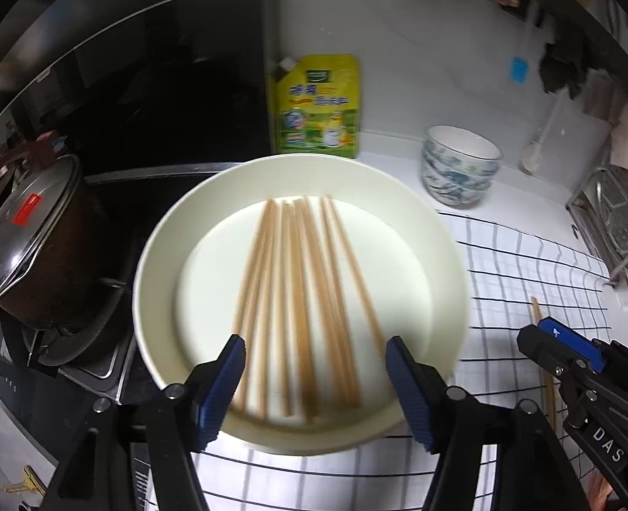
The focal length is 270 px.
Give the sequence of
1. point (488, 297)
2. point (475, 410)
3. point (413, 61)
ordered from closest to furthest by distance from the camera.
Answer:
point (475, 410) → point (488, 297) → point (413, 61)

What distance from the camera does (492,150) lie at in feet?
1.027

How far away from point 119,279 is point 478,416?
306mm

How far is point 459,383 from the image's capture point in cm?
22.3

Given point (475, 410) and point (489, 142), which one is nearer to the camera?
point (475, 410)

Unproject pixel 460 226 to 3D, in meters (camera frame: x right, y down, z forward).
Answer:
(0.200, -0.042, 0.326)

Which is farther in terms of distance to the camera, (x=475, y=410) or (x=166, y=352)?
(x=166, y=352)

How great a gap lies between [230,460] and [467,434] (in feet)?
0.697

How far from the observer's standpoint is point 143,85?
0.282 metres

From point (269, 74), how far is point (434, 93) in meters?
0.257

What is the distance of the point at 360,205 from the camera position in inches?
12.59

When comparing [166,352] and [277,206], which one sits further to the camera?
[277,206]

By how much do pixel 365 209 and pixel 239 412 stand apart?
10.17 inches

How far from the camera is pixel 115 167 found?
1.332 feet

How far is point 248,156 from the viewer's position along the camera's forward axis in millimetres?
391

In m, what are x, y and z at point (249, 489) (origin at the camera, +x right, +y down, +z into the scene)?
(-0.057, 0.200, 0.160)

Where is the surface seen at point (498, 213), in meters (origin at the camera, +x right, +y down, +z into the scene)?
(0.317, -0.078, 0.379)

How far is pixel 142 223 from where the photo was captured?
0.340 m

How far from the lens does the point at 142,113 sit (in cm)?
32.2

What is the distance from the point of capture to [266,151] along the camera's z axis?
0.383m

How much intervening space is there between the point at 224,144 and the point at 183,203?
0.172 meters

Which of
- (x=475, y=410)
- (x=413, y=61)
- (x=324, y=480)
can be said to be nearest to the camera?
(x=475, y=410)

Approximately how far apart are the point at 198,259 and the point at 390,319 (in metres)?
0.210
